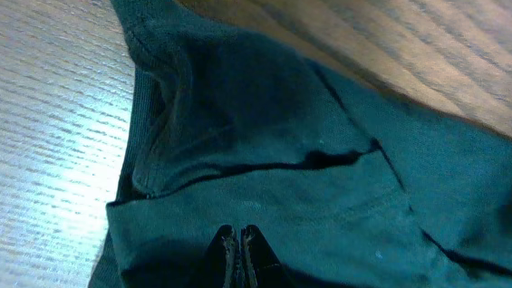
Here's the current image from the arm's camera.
You're trying to reach the T-shirt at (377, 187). Move left or right?
=> right
